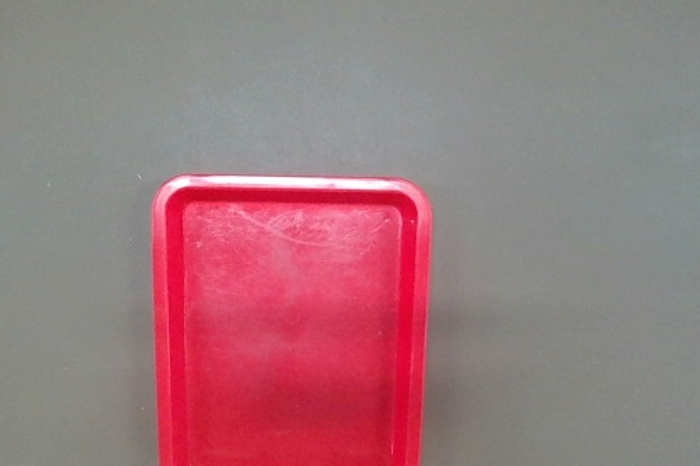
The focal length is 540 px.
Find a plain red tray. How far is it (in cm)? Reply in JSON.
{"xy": [291, 280], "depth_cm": 54.2}
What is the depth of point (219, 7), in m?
0.50
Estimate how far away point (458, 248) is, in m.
0.54
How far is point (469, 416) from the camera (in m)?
0.57
